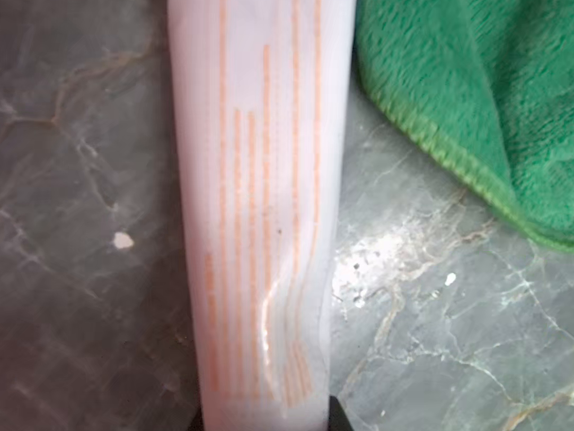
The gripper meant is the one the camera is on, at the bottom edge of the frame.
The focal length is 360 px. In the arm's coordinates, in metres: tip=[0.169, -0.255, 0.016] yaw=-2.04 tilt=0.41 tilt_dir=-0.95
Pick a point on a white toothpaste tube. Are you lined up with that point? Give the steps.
White toothpaste tube: pixel (258, 174)
Going straight down, the gripper lands at: (268, 416)
Error right in the image ≈ -0.004 m
Error up in the image ≈ 0.061 m
Image right, in the arm's axes = (cos(yaw), sin(yaw)) = (cos(-2.04), sin(-2.04)) = (-0.452, -0.892)
Image up, in the arm's axes = (-sin(yaw), cos(yaw)) = (0.892, -0.452)
Move = error right * image right + error up * image up = -0.004 * (-0.452, -0.892) + 0.061 * (0.892, -0.452) = (0.056, -0.024) m
New position = tip + move = (0.169, -0.255) + (0.056, -0.024) = (0.225, -0.279) m
Length of the move = sqrt(0.056^2 + (-0.024)^2) = 0.061 m
Lined up (within 0.02 m)? 0.061 >= 0.02, so no
